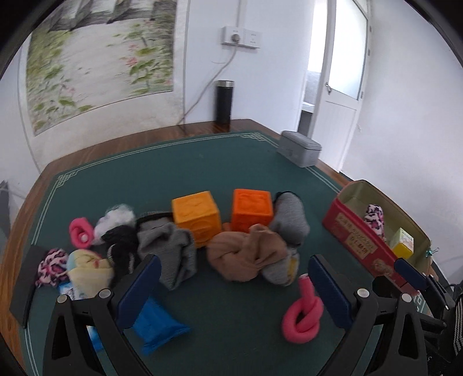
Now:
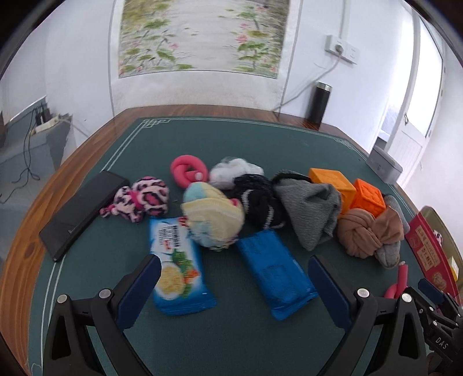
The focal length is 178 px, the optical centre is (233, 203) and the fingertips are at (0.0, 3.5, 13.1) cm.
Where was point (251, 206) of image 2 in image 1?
[116, 259]
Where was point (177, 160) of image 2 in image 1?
[72, 223]
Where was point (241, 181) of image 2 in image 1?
[106, 238]
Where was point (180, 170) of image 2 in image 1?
[74, 234]
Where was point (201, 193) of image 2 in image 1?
[73, 263]
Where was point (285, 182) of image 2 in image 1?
[143, 227]
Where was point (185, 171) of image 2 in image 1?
[78, 234]
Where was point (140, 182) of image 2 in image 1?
[48, 257]
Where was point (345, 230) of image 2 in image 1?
[212, 259]
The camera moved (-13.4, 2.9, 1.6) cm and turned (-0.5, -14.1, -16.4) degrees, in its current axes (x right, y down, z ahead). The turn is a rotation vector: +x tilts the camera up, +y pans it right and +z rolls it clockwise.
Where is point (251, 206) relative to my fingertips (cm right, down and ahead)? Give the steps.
Same point in image 1: (116, 259)
Lens distortion: too large to triangulate
Estimated depth ≈ 19.5 cm
Right of the camera = (x − centre x) × depth ÷ focal length = (251 − 233) × 19.5 ÷ 178 = 2.0 cm
Down from the camera = (y − centre y) × depth ÷ focal length = (206 − 203) × 19.5 ÷ 178 = 0.3 cm
From the fingertips = (right, down, depth) − fingertips = (2.0, 0.3, 19.5) − (0.0, 3.5, 13.1) = (2.0, -3.2, 6.4) cm
Between the fingers? no
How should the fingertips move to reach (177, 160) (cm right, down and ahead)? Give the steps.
Same point in image 1: (72, 223)
Lens distortion: too large to triangulate
Estimated depth ≈ 24.9 cm
Right of the camera ≈ -8.4 cm
Down from the camera ≈ -6.5 cm
From the fingertips = (right, down, depth) − fingertips = (-8.4, -6.5, 24.9) − (0.0, 3.5, 13.1) = (-8.4, -10.0, 11.8) cm
Between the fingers? no
